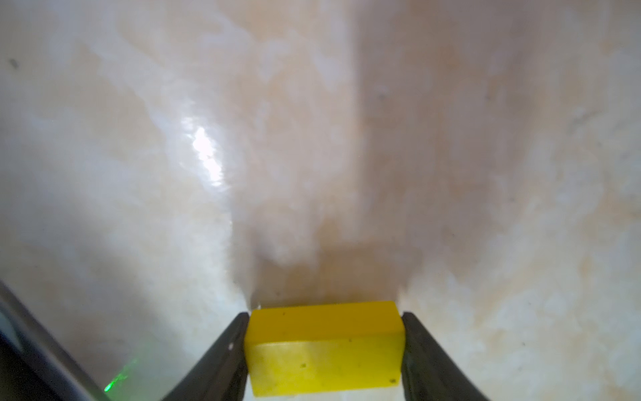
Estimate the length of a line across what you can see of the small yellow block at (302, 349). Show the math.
Actual size ≈ 5.9 cm
Opposite edges: (245, 353), (404, 343)
Size in pixels = √((404 - 245)² + (353 - 343)²) = 159 px
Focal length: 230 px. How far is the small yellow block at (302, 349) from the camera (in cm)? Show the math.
Distance from the camera = focal length × actual size / size in pixels = 230 × 5.9 / 159 = 8.5 cm
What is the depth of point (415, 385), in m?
0.081
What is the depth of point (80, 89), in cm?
6.9
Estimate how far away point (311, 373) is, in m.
0.086
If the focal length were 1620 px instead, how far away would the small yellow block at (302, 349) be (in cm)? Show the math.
Distance from the camera = focal length × actual size / size in pixels = 1620 × 5.9 / 159 = 60.1 cm
